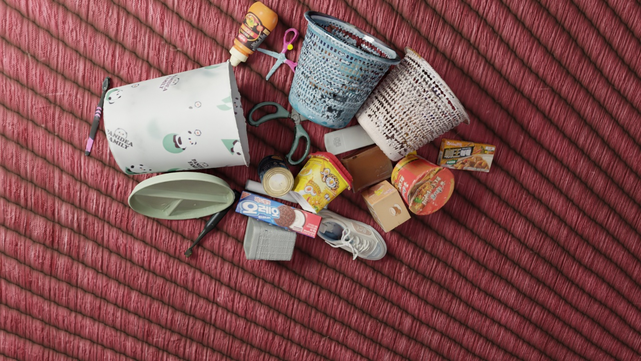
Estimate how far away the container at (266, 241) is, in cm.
116.2
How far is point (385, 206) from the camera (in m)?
1.16
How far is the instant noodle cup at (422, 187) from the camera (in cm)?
117.9
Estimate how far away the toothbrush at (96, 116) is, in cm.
101.8
